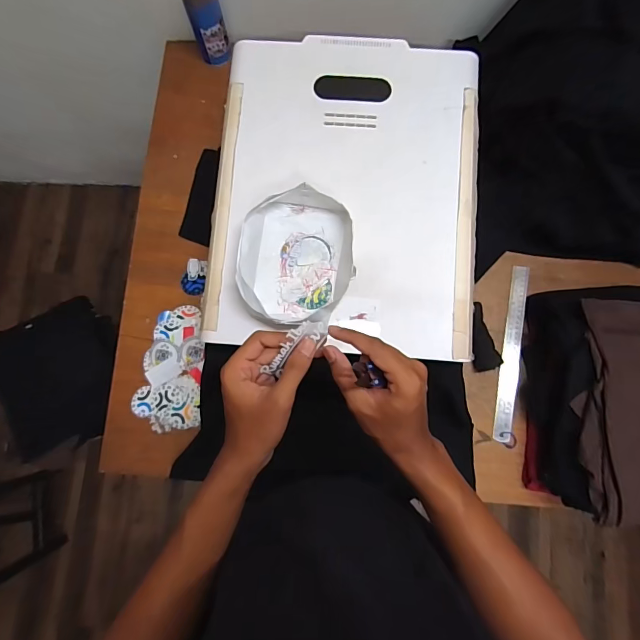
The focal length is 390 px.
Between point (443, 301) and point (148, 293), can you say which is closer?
point (443, 301)

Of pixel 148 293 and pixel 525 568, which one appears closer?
pixel 525 568

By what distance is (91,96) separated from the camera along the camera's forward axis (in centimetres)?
173.8

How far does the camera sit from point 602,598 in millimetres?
1390

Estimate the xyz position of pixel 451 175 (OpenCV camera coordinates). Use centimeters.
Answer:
(20.2, -22.1, 60.3)

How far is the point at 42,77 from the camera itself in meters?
1.629

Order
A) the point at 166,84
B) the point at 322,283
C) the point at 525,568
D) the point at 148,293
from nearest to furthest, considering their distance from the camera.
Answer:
the point at 525,568 < the point at 322,283 < the point at 148,293 < the point at 166,84

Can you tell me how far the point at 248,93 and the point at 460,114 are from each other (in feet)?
1.109

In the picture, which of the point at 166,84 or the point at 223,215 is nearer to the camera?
the point at 223,215

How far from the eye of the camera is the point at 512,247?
2.396 ft

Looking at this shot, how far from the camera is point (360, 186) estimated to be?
1.991ft

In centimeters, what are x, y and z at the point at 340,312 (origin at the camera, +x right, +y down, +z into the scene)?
(3.0, -1.1, 57.6)

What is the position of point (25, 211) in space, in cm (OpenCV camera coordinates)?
(-124.1, -45.6, 162.8)

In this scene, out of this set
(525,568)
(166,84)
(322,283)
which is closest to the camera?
(525,568)

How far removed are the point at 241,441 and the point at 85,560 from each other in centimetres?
149.9

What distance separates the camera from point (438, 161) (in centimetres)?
60.5

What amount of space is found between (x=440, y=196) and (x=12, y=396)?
3.465ft

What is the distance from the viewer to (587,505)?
1.945ft

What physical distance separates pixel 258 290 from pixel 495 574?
431 millimetres

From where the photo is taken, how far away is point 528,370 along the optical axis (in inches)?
28.35

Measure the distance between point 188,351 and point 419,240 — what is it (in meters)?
0.453

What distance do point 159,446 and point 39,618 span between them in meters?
1.246

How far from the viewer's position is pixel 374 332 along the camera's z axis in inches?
22.31
